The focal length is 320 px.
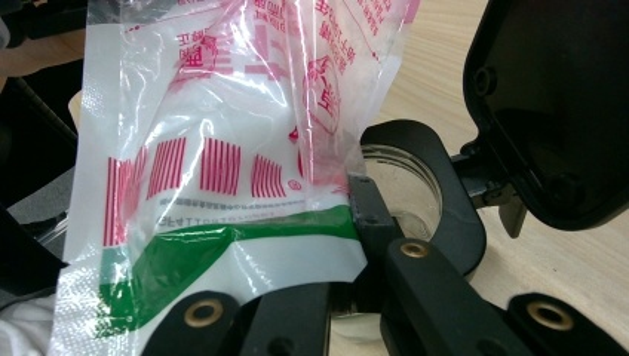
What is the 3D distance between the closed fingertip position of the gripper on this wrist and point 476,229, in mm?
47

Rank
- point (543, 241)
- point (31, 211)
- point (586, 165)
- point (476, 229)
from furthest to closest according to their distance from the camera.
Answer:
1. point (31, 211)
2. point (543, 241)
3. point (476, 229)
4. point (586, 165)

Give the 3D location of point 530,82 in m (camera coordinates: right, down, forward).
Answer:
(0.065, -0.029, 0.096)

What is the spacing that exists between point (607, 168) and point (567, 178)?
1.1cm

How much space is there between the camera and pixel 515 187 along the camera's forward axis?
103mm

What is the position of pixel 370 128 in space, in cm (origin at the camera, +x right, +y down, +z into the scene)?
(2.5, -2.2, 14.7)

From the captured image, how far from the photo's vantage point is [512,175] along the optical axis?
0.351 ft

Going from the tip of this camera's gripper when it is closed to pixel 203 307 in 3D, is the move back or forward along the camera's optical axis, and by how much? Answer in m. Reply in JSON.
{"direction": "back", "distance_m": 0.053}

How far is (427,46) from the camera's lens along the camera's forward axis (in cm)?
29.2

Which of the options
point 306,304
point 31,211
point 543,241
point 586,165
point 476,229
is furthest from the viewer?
point 31,211

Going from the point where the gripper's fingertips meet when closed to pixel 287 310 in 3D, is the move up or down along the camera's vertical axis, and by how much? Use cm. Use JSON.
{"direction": "down", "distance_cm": 1.7}

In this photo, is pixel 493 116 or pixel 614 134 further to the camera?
pixel 493 116

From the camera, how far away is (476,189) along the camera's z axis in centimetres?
11.6

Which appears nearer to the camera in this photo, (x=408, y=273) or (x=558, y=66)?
(x=408, y=273)

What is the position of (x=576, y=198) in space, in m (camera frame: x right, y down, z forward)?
(0.068, 0.005, 0.083)

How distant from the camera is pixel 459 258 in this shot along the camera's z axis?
0.338 feet

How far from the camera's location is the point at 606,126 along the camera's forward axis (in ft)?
0.24

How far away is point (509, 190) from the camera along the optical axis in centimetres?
11.1

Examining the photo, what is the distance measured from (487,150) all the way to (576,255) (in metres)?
0.10

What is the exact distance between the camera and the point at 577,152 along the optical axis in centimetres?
8.3

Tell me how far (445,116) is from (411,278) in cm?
20.8

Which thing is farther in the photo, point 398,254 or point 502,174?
point 502,174

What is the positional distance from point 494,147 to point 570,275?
10.1 centimetres

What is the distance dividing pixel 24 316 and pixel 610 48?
0.40 m

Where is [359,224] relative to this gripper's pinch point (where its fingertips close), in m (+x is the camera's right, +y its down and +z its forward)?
(0.003, 0.005, -0.032)

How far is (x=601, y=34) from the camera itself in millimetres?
73
